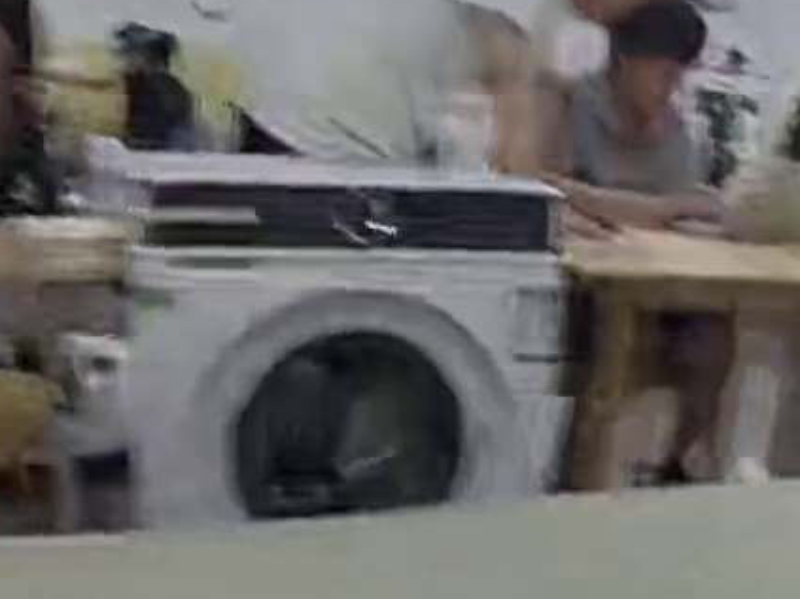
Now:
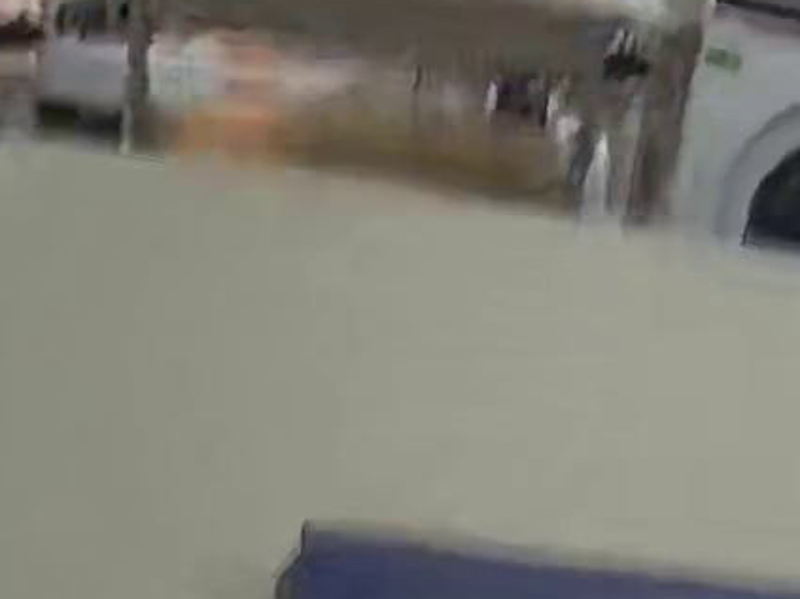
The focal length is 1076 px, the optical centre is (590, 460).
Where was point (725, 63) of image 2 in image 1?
[162, 303]
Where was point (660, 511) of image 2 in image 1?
out of view
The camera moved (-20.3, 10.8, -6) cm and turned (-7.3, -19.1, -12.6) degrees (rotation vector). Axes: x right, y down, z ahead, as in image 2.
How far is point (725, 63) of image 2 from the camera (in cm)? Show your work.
Match in image 1: (162, 303)
Lens distortion: too large to triangulate
Depth by eye: about 140.0 cm
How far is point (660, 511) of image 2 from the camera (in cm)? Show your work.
Match in image 1: out of view, so can't triangulate
Depth by eye: about 52.7 cm
